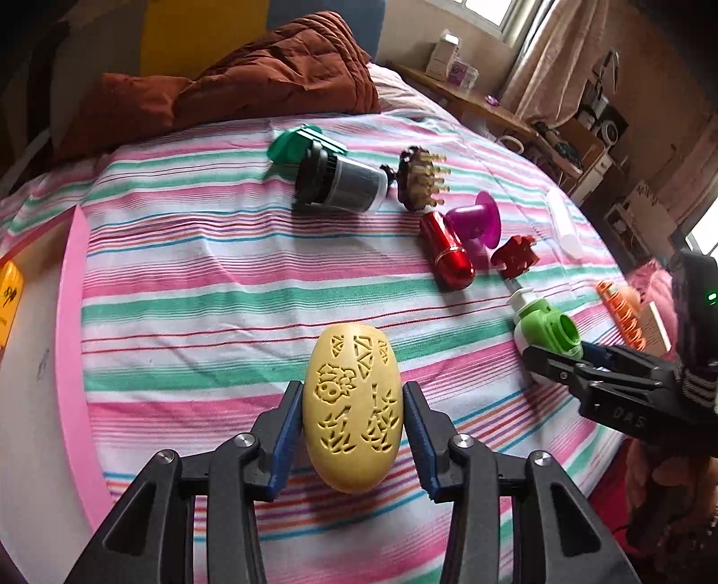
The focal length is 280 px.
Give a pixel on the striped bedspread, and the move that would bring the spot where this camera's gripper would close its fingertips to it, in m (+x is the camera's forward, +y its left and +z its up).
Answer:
[189, 288], offset (0.017, 0.100, 0.050)

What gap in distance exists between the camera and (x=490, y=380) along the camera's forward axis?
167 mm

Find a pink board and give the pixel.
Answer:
(74, 337)

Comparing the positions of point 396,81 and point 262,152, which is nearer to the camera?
point 262,152

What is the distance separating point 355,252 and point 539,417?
18.4cm

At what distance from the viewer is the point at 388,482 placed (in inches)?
4.67

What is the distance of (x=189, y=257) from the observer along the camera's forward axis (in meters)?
0.158

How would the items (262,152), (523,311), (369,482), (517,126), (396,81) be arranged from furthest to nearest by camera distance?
(517,126) > (396,81) > (262,152) > (523,311) > (369,482)

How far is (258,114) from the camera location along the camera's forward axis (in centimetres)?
27.3

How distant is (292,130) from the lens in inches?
8.34

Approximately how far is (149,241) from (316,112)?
0.297 metres

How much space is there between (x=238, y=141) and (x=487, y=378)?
12.85 inches

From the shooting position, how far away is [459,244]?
0.651 feet

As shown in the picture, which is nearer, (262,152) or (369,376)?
(369,376)

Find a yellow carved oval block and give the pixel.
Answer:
[351, 409]

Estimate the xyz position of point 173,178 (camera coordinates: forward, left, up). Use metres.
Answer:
(0.192, 0.165, 0.125)

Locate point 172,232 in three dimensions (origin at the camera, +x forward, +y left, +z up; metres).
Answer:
(0.163, 0.131, 0.059)

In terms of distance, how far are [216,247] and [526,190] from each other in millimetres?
472

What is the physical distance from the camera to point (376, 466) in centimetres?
9.1

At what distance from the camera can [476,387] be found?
16.1 centimetres
